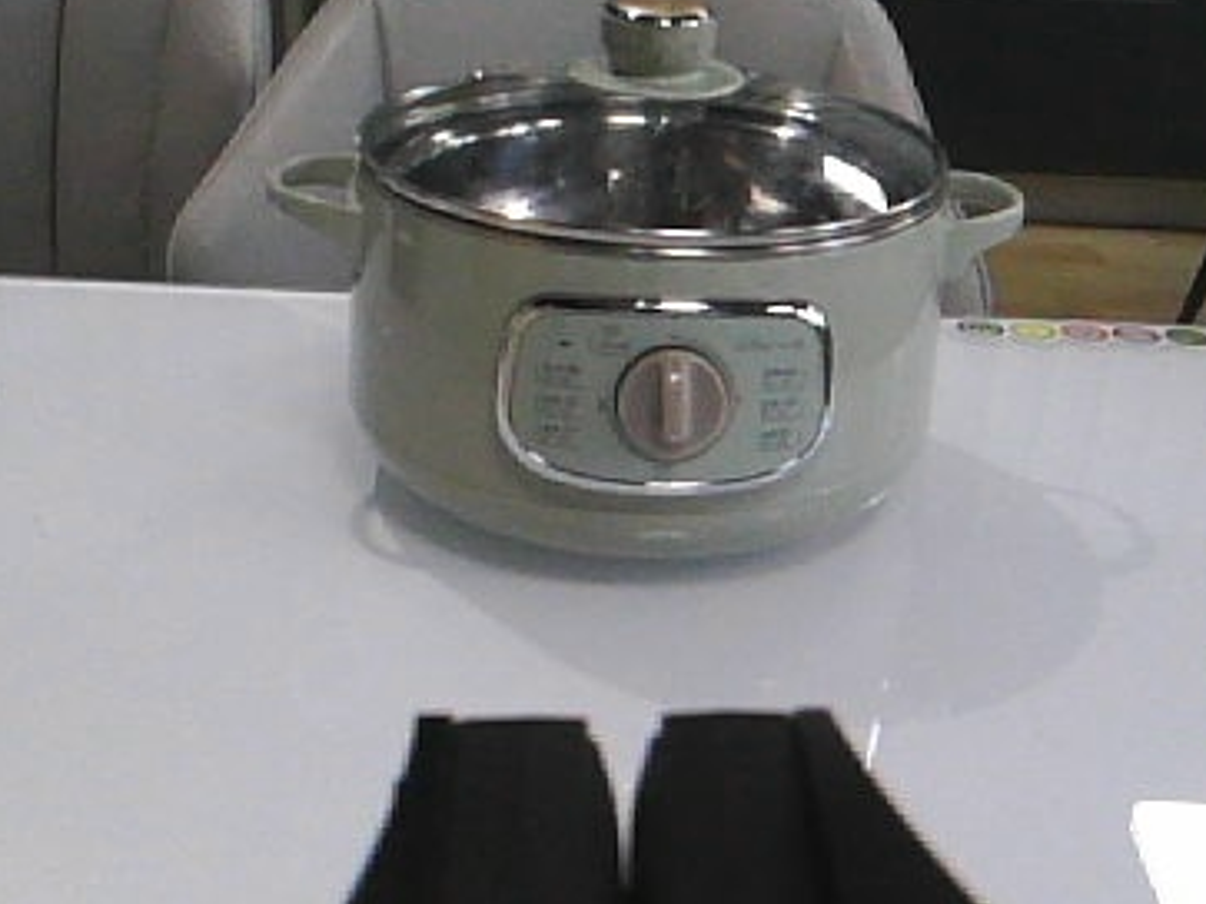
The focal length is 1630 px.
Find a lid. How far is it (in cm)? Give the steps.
Position in the image: (769, 164)
Edges: (370, 164), (941, 164)
Size in the image = 941 - 370 = 571 px
True size ≈ 22.6 cm
Depth = focal length · true size / size in the image = 1630 · 22.6 / 571 = 64.5 cm
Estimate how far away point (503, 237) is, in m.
0.573
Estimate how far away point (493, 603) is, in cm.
61.3
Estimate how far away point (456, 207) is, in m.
0.582
